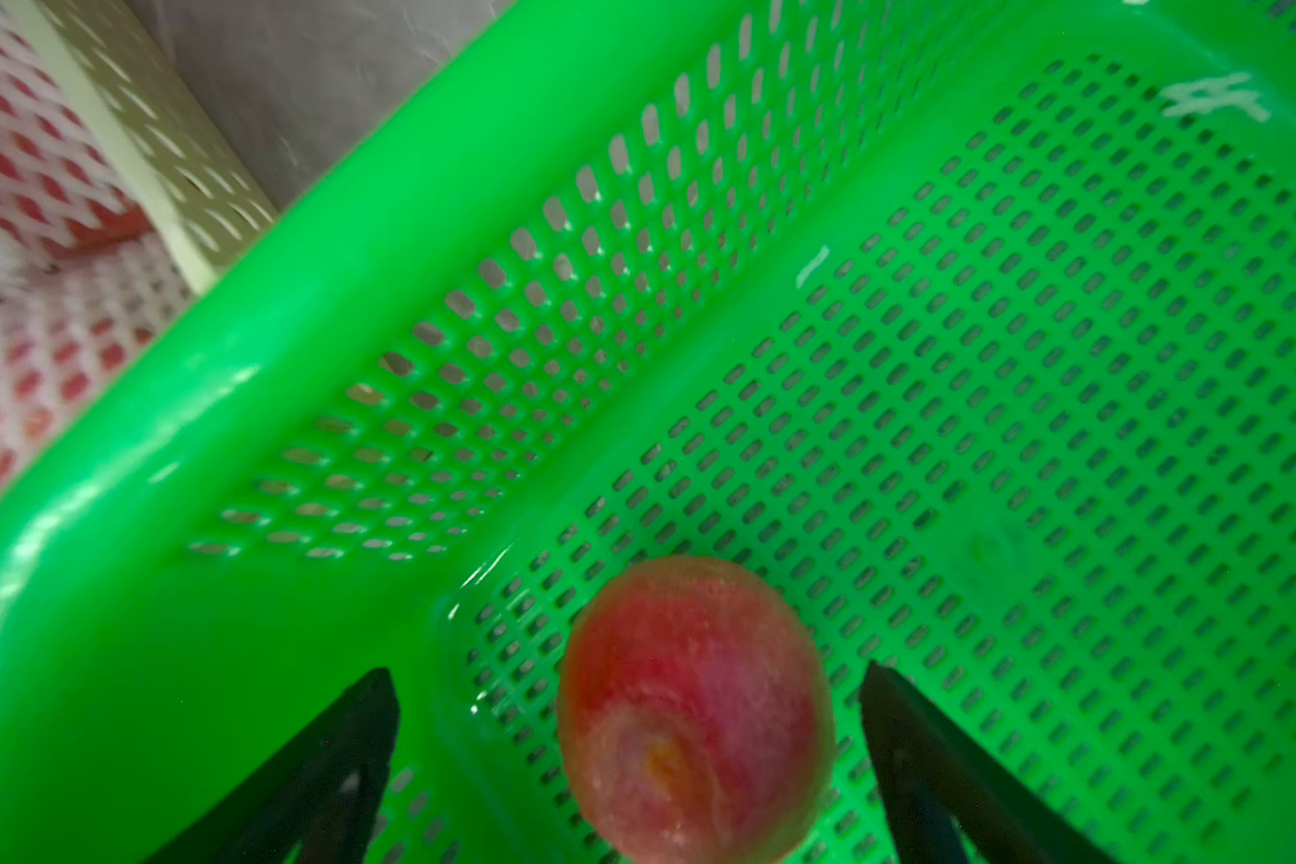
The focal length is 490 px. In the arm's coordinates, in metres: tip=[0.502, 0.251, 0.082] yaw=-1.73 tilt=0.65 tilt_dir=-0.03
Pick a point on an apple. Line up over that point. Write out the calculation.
Apple: pixel (692, 708)
Spot straight below the gripper: (635, 690)
Offset right in the image ≈ 0.011 m
Offset up in the image ≈ -0.002 m
Image right, in the arm's axes = (cos(yaw), sin(yaw)) = (cos(-1.73), sin(-1.73)) = (-0.159, -0.987)
Image up, in the arm's axes = (-sin(yaw), cos(yaw)) = (0.987, -0.159)
Move = offset right * image right + offset up * image up = 0.011 * (-0.159, -0.987) + (-0.002) * (0.987, -0.159) = (-0.004, -0.011) m
Goal = tip + move = (0.502, 0.251) + (-0.004, -0.011) = (0.498, 0.240) m
Distance to move = sqrt((-0.004)^2 + (-0.011)^2) = 0.012 m
Lined up to begin with (within 0.02 m)? 0.012 < 0.02, so yes
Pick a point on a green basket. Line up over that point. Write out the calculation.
Green basket: pixel (324, 292)
Spot straight below the gripper: (635, 690)
Offset right in the image ≈ -0.045 m
Offset up in the image ≈ 0.064 m
Image right, in the arm's axes = (cos(yaw), sin(yaw)) = (cos(-1.73), sin(-1.73)) = (-0.159, -0.987)
Image up, in the arm's axes = (-sin(yaw), cos(yaw)) = (0.987, -0.159)
Move = offset right * image right + offset up * image up = -0.045 * (-0.159, -0.987) + 0.064 * (0.987, -0.159) = (0.070, 0.034) m
Goal = tip + move = (0.502, 0.251) + (0.070, 0.034) = (0.572, 0.285) m
Distance to move = sqrt(0.070^2 + 0.034^2) = 0.078 m
Lined up to begin with (within 0.02 m)? 0.078 >= 0.02, so no
